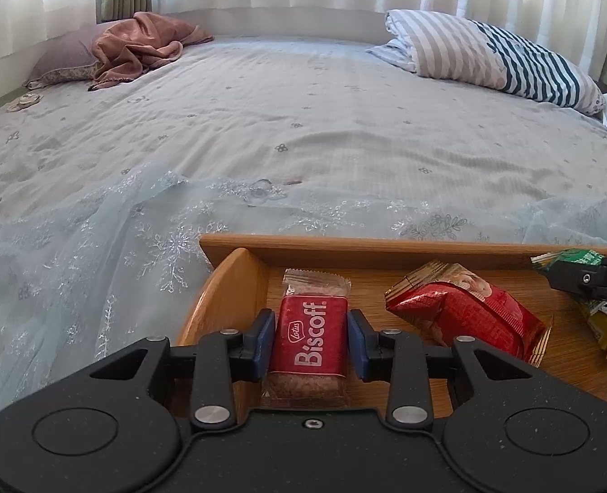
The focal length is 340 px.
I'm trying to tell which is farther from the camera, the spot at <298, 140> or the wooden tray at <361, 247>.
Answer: spot at <298, 140>
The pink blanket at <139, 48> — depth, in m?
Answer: 0.68
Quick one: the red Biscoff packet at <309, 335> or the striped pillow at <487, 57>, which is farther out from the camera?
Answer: striped pillow
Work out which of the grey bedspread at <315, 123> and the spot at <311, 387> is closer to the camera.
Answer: spot at <311, 387>
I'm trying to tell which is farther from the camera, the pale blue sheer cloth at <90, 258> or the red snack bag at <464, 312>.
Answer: pale blue sheer cloth
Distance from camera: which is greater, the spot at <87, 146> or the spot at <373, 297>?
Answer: spot at <87, 146>
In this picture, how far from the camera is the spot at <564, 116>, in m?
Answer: 0.75
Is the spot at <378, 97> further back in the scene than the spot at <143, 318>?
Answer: yes
